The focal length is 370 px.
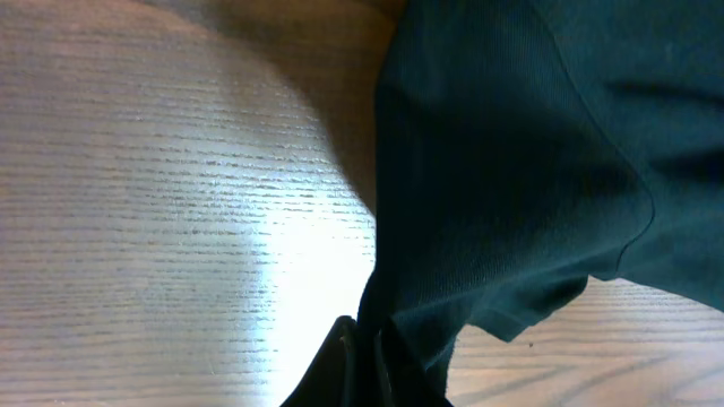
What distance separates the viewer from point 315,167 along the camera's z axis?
150mm

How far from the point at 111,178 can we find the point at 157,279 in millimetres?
48

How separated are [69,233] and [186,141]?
0.197 feet

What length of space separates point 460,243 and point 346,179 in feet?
0.178

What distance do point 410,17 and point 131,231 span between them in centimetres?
13.5

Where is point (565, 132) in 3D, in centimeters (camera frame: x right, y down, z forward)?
(8.8, -3.1, 16.1)

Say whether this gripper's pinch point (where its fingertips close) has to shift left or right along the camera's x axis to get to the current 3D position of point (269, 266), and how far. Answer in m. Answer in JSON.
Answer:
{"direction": "left", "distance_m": 0.042}

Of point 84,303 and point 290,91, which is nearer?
point 290,91

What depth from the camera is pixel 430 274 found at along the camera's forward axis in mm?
148

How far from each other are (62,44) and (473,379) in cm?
25.3

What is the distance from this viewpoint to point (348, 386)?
0.068 m

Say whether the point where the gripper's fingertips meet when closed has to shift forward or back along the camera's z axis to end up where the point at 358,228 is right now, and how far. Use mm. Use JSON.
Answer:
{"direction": "forward", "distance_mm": 71}

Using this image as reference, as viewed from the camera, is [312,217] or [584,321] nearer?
[312,217]

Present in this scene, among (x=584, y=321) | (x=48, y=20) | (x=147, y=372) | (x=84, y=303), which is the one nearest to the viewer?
(x=48, y=20)

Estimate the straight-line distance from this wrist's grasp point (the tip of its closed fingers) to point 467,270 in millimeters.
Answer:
72

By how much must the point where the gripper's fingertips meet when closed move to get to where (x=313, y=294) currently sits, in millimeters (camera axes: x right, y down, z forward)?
(-24, 10, 81)

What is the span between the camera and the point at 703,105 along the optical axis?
0.167 m

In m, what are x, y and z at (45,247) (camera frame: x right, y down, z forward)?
(-0.125, 0.017, 0.142)

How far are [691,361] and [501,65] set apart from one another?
27.8 cm

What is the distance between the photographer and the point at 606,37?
14.6 centimetres

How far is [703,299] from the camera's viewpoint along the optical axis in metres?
0.226

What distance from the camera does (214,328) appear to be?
6.83 inches

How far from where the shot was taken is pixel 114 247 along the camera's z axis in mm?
147

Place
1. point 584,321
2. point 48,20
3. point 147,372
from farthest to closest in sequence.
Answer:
1. point 584,321
2. point 147,372
3. point 48,20

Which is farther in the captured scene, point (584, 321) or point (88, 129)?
point (584, 321)

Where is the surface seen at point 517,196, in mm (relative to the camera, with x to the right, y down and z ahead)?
(66, -3, 159)

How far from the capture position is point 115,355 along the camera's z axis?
169 mm
